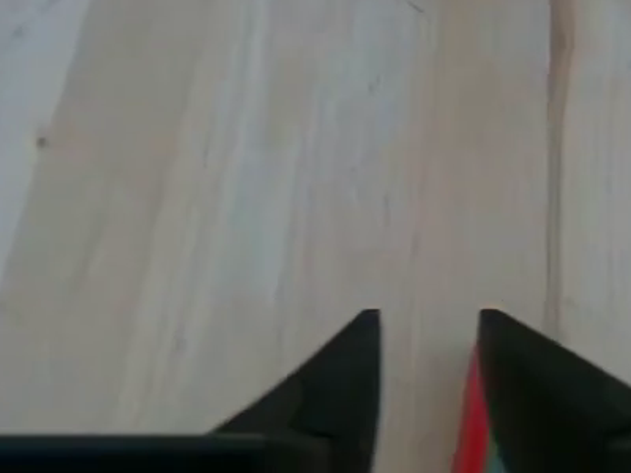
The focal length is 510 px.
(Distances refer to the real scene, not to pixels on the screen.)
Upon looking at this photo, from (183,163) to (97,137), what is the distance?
3.4 centimetres

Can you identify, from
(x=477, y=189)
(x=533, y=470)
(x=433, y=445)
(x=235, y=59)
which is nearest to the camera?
(x=533, y=470)

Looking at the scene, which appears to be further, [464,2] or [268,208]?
[464,2]

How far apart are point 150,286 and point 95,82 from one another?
0.084m

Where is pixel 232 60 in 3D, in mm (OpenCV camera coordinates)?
(-32, -69, 205)

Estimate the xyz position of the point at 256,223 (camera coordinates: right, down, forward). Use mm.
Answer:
(-20, -5, 186)

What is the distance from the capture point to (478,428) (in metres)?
0.156

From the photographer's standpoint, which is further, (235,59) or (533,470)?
(235,59)

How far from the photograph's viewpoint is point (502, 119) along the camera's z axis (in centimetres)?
19.1

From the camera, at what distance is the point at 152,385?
6.78 inches

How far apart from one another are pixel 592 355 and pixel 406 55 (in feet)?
0.435

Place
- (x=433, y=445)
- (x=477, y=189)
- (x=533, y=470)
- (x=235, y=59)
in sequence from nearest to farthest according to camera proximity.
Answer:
1. (x=533, y=470)
2. (x=433, y=445)
3. (x=477, y=189)
4. (x=235, y=59)

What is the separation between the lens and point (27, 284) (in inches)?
7.27

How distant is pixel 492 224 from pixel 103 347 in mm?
139

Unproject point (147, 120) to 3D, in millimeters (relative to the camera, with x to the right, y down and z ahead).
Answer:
(-62, -43, 200)

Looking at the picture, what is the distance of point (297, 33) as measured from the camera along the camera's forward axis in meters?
0.207

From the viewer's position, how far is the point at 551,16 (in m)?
0.203

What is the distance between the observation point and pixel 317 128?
195mm

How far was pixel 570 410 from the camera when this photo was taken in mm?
61

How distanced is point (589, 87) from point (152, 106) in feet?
0.561

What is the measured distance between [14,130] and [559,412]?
0.681 ft

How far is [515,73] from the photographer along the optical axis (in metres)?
0.197

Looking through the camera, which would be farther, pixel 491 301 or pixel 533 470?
pixel 491 301
